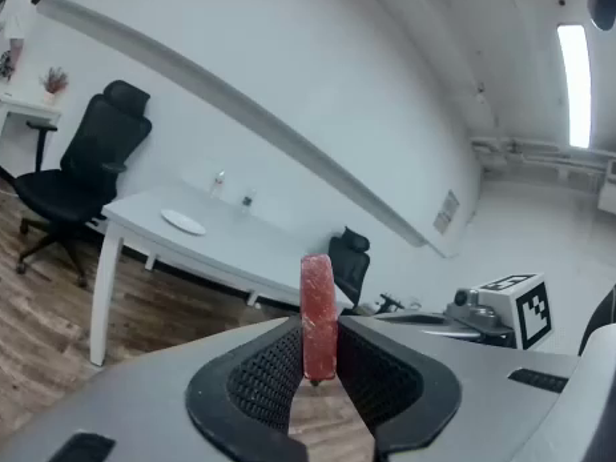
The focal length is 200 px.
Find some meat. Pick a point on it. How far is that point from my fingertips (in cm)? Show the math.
Where the fingertips would meet: pixel (327, 312), depth ≈ 11.0 cm
Meat: pixel (319, 316), depth ≈ 10.2 cm
Ahead = object depth - fingertip depth = 10.2 - 11.0 = -0.8 cm
Right of the fingertips ≈ -0.5 cm
Down from the fingertips ≈ -0.1 cm
Straight-line distance = sqrt(ahead^2 + right^2 + down^2) = sqrt((-0.8)^2 + (-0.5)^2 + (-0.1)^2) = 0.9 cm
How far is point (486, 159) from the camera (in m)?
2.504
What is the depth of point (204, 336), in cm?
107.7
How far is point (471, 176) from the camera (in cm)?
260.4
